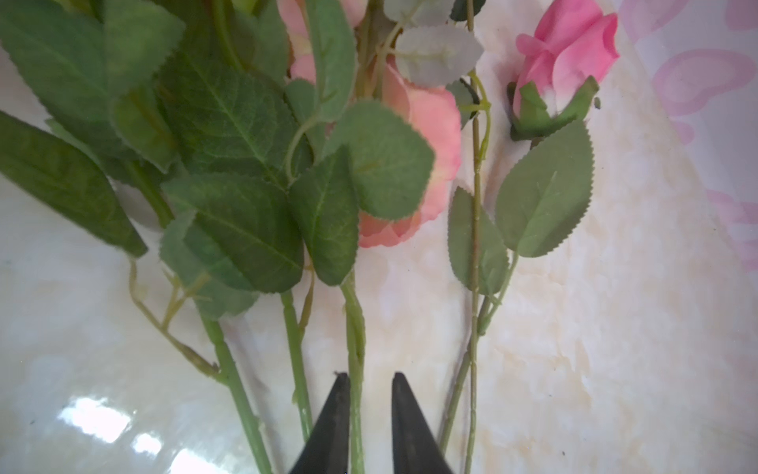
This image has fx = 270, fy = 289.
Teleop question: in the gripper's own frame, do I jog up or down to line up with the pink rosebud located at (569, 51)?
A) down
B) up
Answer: B)
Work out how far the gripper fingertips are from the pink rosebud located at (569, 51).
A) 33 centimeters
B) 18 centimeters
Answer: B)
